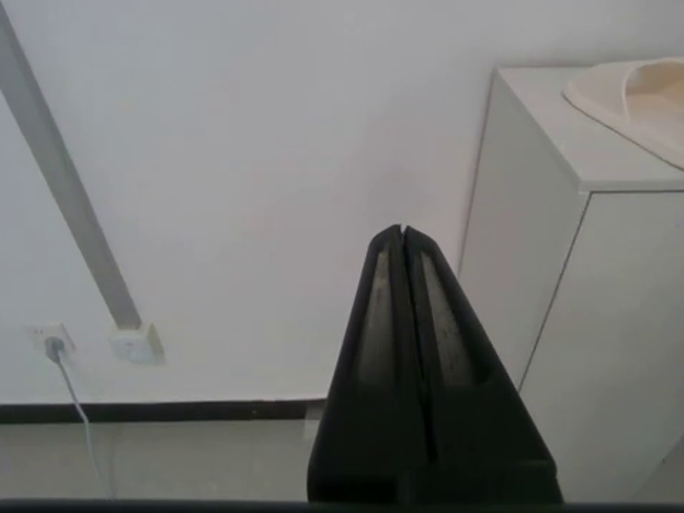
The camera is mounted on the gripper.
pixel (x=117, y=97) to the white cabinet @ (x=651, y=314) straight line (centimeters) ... 61.6
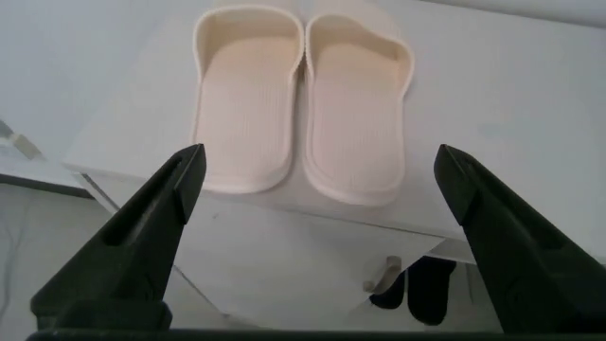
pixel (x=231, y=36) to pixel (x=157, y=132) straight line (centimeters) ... 15.3
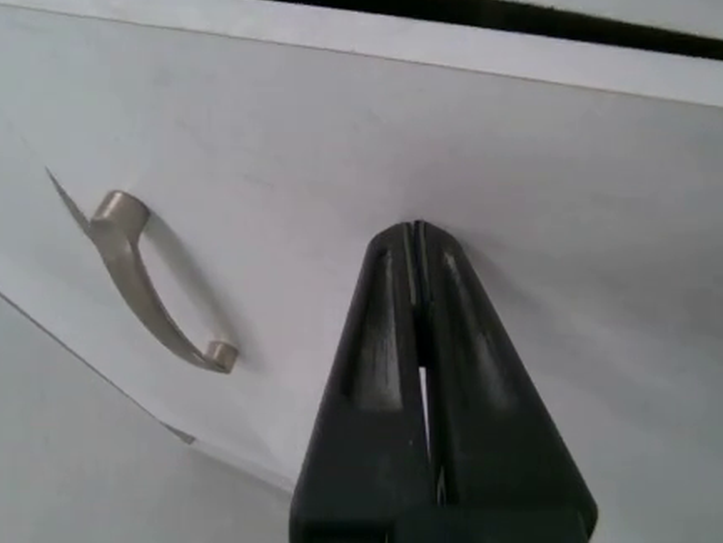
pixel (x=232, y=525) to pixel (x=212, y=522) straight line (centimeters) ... 3.2
